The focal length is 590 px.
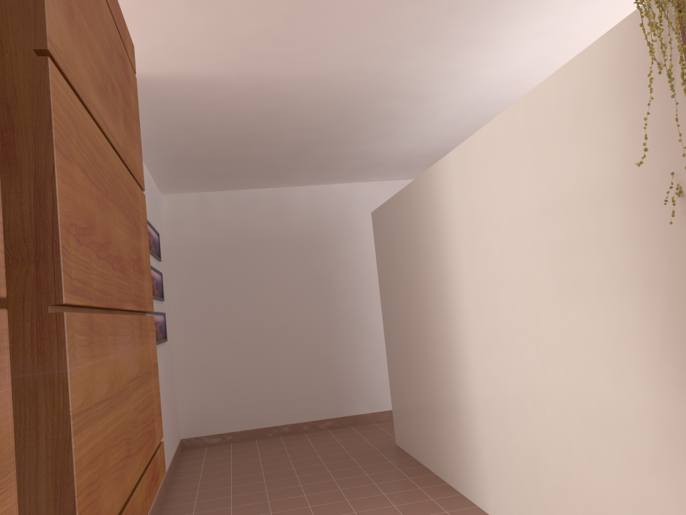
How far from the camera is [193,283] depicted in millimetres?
5900

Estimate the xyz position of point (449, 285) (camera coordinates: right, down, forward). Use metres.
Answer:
(0.63, 0.16, 3.51)

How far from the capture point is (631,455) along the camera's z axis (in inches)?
78.8

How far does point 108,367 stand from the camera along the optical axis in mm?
991

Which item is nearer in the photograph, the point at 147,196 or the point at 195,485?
the point at 195,485

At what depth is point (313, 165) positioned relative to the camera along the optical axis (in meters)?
5.37

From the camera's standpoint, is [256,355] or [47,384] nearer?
[47,384]

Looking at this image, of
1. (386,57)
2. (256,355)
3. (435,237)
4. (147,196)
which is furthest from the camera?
(256,355)

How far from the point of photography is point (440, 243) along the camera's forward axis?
3607 mm

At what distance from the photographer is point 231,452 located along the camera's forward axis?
5391 mm

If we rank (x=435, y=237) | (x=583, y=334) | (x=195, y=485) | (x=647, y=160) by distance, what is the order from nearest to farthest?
(x=647, y=160), (x=583, y=334), (x=435, y=237), (x=195, y=485)

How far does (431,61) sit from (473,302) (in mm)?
1346

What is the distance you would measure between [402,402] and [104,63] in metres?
3.97

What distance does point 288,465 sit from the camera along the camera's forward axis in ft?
15.4

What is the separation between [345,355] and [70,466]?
214 inches

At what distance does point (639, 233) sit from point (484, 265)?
1170 millimetres

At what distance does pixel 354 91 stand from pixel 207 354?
329cm

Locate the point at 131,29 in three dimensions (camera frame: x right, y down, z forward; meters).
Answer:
(-0.93, -1.00, 2.61)

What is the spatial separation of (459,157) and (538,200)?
2.75 ft

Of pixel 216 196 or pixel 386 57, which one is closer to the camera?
pixel 386 57

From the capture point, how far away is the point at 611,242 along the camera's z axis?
2.01m

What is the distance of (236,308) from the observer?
5.95 m

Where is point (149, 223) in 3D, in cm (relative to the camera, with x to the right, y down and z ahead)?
(-150, -26, 459)
